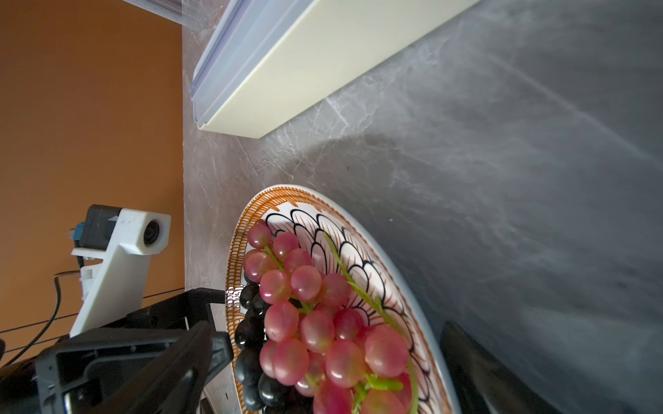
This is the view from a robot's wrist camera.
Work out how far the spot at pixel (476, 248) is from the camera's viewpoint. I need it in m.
I'd say 0.100 meters.

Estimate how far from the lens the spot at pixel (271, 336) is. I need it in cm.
Roughly 12.3 centimeters.

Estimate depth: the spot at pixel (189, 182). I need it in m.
Around 0.481 meters.

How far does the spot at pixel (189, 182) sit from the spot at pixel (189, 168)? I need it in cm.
That's roughly 2.8 centimeters.

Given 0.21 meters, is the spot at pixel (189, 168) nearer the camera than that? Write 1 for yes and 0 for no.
0

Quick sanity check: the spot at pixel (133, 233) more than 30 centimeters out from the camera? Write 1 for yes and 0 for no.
0

